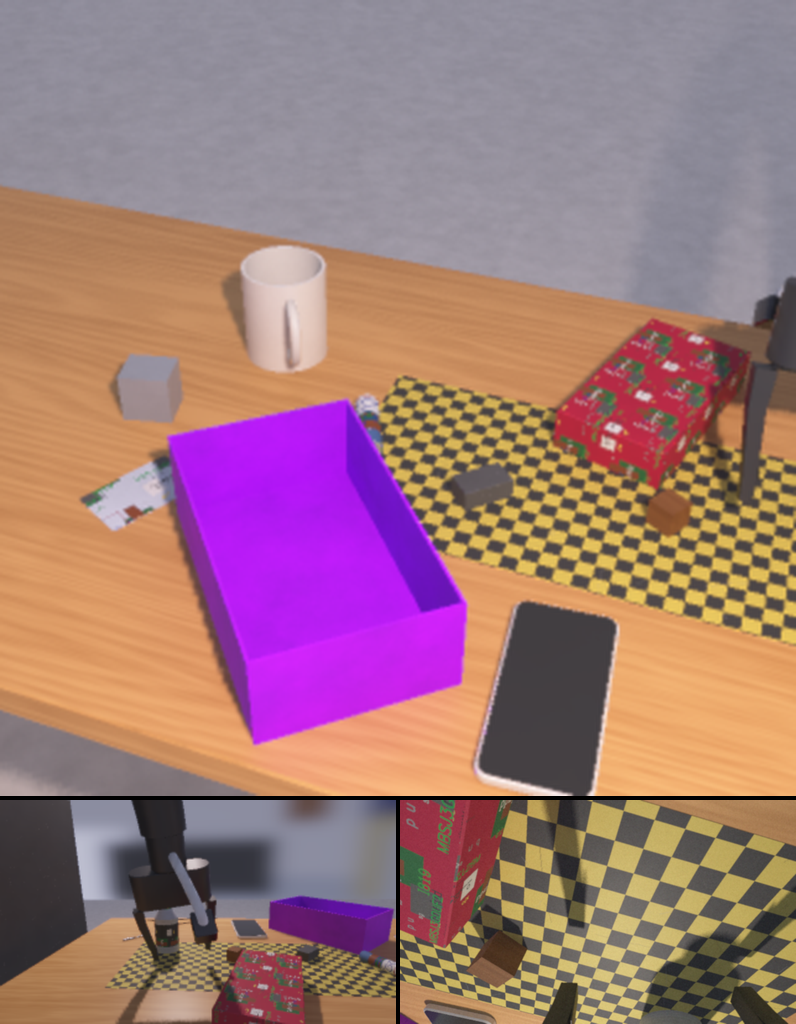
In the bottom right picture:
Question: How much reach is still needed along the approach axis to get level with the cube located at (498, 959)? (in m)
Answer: 0.013 m.

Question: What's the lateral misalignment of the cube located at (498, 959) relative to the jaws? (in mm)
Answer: Left: 100 mm.

